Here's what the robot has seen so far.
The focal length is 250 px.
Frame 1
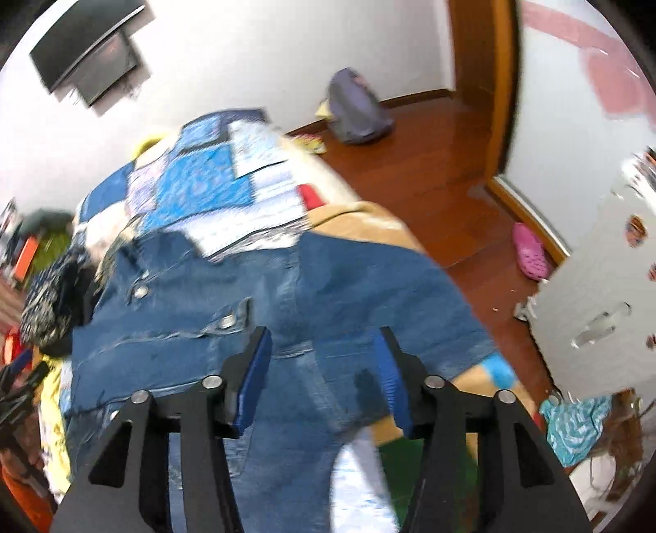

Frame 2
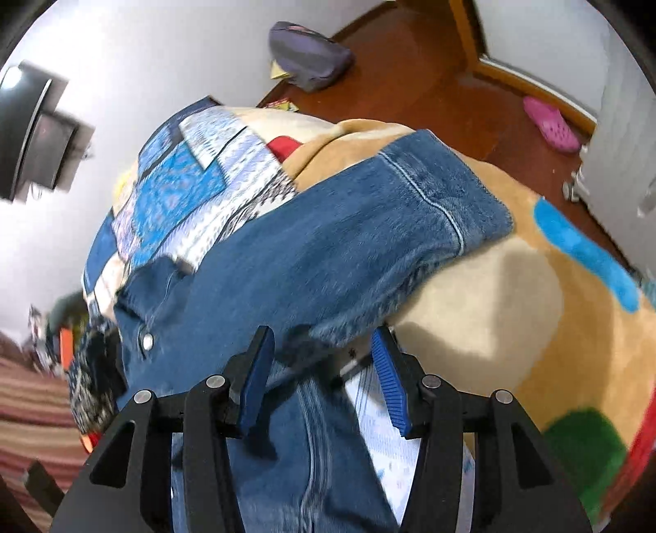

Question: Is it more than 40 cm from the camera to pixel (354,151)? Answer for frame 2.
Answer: no

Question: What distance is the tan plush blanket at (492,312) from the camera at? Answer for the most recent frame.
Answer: About 11.1 cm from the camera.

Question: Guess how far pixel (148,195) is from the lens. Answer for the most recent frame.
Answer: Depth: 44.3 cm.

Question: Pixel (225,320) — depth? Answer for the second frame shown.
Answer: Roughly 16.4 cm.

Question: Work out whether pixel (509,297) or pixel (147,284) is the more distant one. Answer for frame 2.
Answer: I think pixel (147,284).

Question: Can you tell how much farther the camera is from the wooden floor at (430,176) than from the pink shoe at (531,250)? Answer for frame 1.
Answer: by 33.9 cm

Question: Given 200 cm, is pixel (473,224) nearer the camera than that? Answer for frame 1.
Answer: yes

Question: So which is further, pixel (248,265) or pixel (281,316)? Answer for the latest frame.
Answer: Pixel (248,265), it's more distant.

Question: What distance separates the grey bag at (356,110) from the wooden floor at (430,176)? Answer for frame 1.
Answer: The distance is about 53.8 cm.

